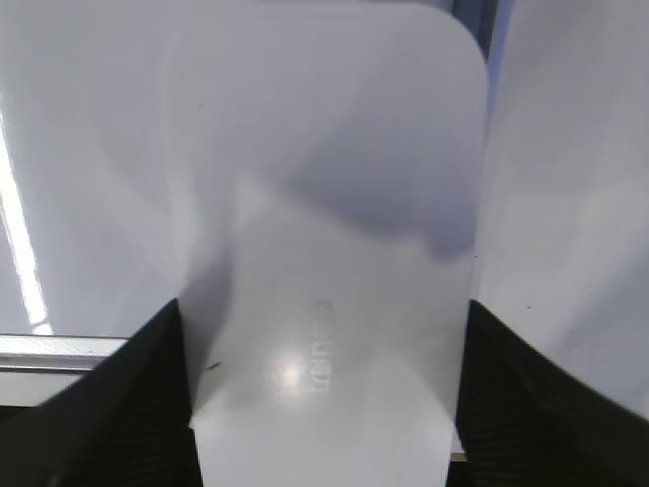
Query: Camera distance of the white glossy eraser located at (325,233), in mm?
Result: 97
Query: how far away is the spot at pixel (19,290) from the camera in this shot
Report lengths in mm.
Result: 216
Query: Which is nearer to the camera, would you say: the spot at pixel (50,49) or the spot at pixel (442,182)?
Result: spot at pixel (442,182)
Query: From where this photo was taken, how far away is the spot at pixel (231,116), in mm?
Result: 90
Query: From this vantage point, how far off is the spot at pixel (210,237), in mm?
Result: 98
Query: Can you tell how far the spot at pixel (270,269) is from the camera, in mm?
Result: 99
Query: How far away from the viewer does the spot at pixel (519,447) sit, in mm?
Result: 84
